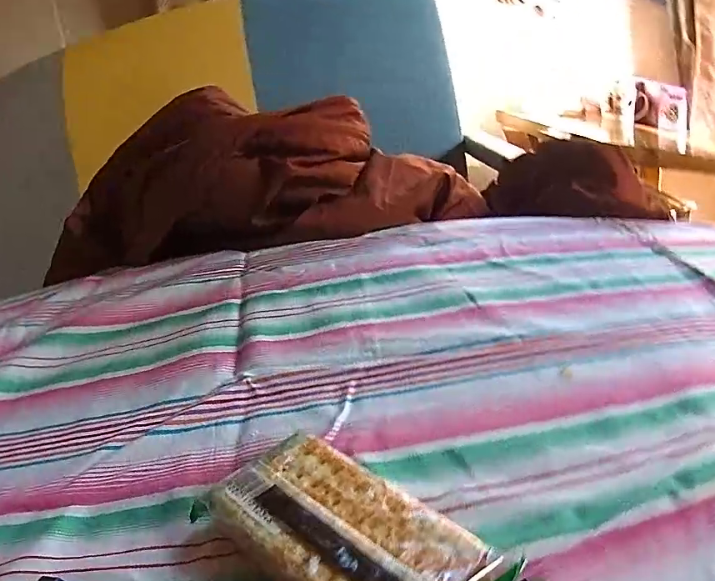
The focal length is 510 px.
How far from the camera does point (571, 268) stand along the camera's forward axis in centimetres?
36.5

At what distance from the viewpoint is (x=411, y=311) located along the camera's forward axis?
318 millimetres

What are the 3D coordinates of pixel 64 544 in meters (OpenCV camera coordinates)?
(-0.118, 0.097, 0.162)

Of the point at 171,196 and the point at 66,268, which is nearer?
the point at 171,196

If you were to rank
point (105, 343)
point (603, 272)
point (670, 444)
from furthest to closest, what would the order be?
point (603, 272) > point (105, 343) > point (670, 444)

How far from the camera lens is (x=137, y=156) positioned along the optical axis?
47.8cm

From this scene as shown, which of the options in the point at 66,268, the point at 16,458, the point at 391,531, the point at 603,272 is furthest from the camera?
the point at 66,268

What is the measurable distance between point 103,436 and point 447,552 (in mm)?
182

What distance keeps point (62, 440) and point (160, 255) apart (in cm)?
24.2

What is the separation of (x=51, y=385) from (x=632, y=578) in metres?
0.324

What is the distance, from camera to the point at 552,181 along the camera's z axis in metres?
0.497

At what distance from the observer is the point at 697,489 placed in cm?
16.7

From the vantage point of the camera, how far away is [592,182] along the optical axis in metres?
0.475

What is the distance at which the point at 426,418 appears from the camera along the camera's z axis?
223 mm

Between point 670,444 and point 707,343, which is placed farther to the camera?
point 707,343

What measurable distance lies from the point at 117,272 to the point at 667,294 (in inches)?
17.99

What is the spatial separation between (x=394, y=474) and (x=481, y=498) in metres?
0.036

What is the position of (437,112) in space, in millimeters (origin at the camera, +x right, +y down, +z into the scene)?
(158, -354, 954)

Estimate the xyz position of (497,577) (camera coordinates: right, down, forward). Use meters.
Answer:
(0.044, 0.080, 0.129)

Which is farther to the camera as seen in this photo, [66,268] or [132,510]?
[66,268]

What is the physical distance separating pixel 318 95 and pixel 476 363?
0.784 metres

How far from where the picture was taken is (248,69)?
901 mm

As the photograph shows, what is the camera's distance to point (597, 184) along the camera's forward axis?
0.473 m
